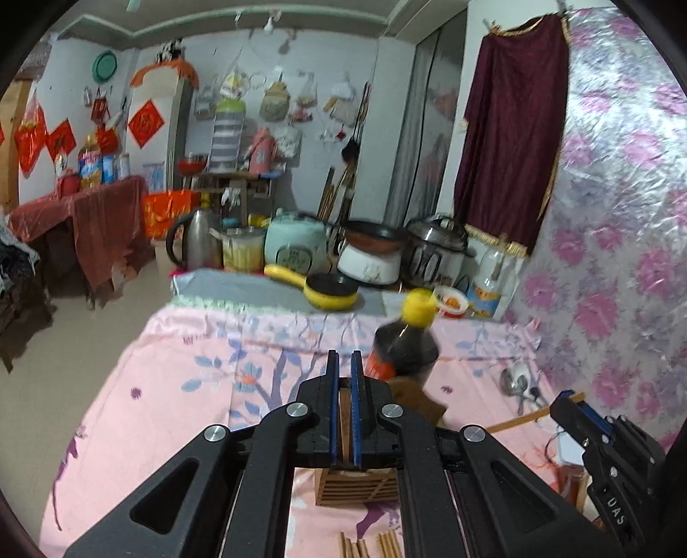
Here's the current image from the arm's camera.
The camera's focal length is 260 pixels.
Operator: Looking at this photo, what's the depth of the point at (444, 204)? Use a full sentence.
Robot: The distance from the camera to the point at (444, 204) is 118.7 cm.
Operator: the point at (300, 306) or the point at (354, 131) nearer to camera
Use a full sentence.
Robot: Between the point at (354, 131) and the point at (300, 306), the nearer to the camera turns out to be the point at (300, 306).
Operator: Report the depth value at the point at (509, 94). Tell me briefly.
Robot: The point at (509, 94) sits 64.3 cm from the camera.
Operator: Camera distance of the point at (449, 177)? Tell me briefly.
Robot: The depth of the point at (449, 177) is 113.5 cm.
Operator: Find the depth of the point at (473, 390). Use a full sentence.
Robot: The distance from the camera to the point at (473, 390) is 48.9 cm.
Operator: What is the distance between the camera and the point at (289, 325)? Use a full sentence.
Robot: The distance from the camera to the point at (289, 325) is 58.8 cm.
